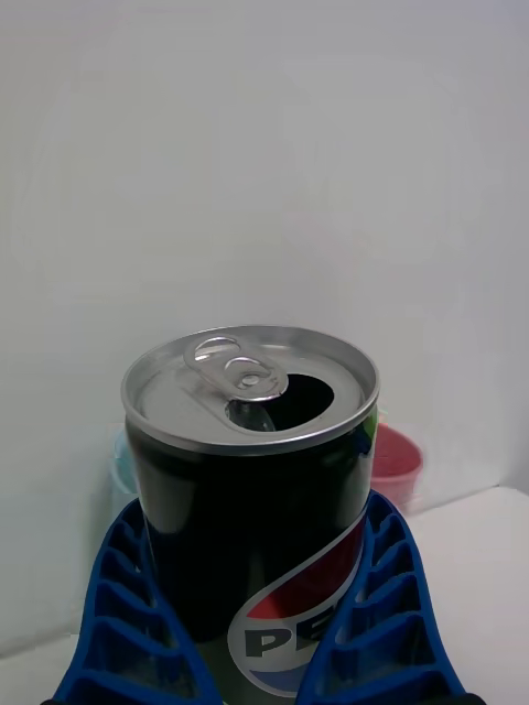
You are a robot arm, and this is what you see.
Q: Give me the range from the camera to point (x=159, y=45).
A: around 351mm
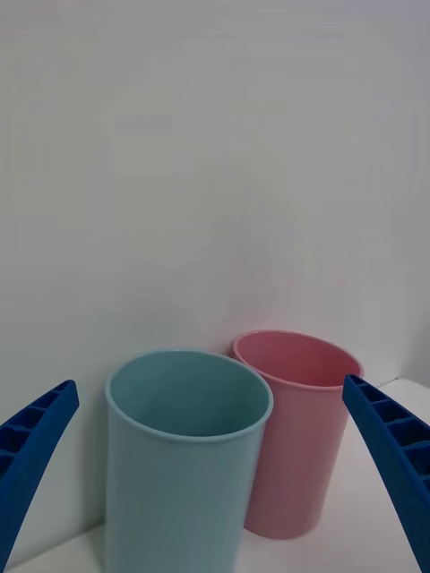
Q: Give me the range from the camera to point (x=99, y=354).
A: around 381mm
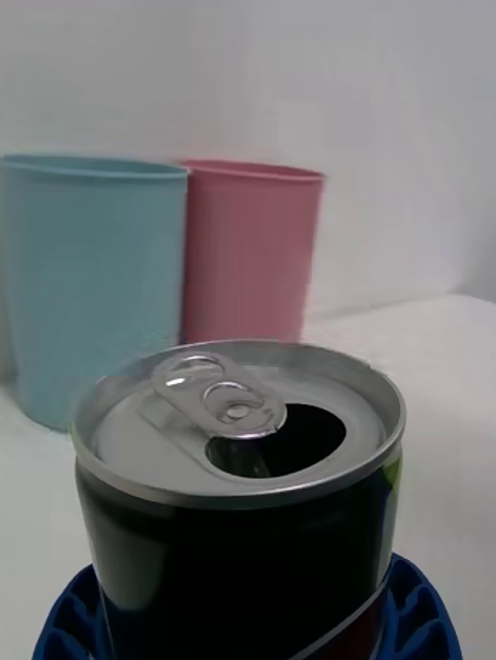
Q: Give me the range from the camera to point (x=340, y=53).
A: around 721mm
